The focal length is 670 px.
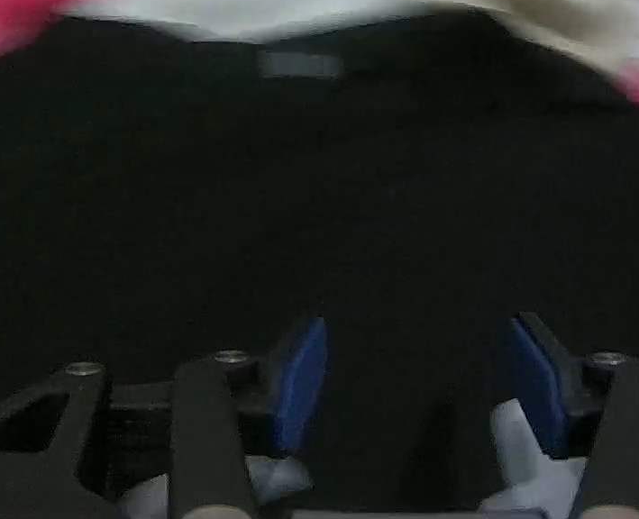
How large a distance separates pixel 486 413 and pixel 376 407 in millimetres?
36

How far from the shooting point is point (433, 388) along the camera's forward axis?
20.7 centimetres

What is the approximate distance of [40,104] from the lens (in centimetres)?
22.7

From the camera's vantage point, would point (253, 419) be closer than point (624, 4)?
Yes

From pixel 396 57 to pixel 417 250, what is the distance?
98 millimetres

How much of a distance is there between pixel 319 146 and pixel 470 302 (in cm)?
8.1

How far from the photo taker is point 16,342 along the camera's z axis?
18.1cm

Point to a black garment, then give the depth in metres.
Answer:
(321,204), 0.236 metres

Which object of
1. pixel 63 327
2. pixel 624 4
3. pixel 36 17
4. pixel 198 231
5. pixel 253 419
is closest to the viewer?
pixel 253 419

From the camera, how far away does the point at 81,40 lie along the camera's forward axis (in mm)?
250

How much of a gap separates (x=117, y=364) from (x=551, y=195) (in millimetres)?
179

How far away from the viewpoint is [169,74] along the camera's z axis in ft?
0.833

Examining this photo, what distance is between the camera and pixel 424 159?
259 millimetres

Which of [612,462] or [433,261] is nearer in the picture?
[612,462]

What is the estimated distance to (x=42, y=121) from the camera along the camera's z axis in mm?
224

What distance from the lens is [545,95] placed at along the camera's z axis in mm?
299

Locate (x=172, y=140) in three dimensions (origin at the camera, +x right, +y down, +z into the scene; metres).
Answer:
(-0.053, -0.042, 0.237)

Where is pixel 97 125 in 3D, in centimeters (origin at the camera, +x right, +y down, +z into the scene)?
(-8.0, -4.6, 23.0)
